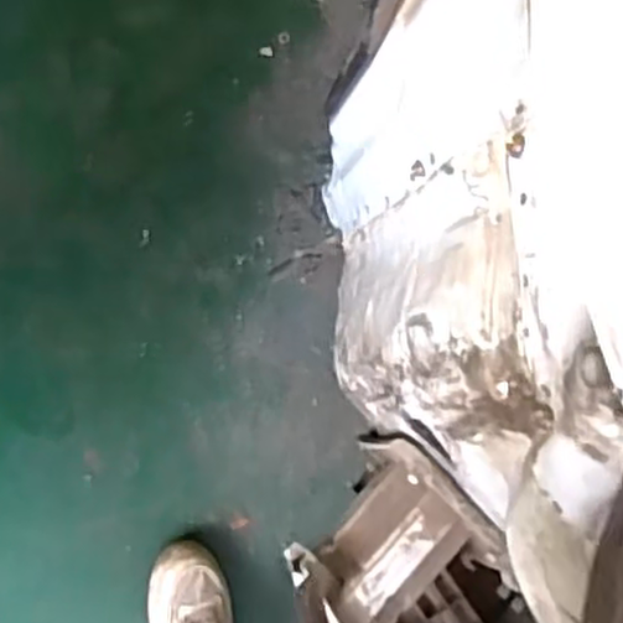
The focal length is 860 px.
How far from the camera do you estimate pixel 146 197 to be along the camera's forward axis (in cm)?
124.6

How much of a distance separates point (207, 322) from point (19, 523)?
370 mm

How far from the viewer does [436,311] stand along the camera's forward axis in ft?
1.777

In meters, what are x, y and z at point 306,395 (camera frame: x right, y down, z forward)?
(-0.011, 0.115, 1.250)

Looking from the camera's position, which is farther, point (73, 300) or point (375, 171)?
point (73, 300)

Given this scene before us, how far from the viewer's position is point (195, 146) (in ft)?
4.159

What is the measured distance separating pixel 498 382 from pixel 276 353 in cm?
75.5

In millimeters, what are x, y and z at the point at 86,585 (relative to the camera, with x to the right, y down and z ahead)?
(-306, 366, 1185)

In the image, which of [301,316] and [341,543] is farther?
[301,316]

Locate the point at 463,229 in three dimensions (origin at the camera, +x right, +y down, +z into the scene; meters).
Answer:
(0.087, -0.050, 0.528)

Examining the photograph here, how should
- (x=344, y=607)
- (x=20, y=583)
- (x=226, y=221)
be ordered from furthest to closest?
(x=226, y=221), (x=20, y=583), (x=344, y=607)

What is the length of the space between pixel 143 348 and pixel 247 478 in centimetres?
23.0

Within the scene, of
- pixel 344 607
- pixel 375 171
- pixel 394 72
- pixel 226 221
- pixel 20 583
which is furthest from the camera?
pixel 226 221

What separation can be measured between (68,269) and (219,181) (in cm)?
26.0

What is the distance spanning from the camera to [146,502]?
3.974ft

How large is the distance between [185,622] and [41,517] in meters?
0.230

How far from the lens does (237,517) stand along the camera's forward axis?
1.235m

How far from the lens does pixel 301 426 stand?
1251mm

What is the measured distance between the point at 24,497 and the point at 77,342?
22.1 centimetres

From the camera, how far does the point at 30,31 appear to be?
1192 mm

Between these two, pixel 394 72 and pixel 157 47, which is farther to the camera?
pixel 157 47

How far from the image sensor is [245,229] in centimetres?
127.5

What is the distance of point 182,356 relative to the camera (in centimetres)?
121.5
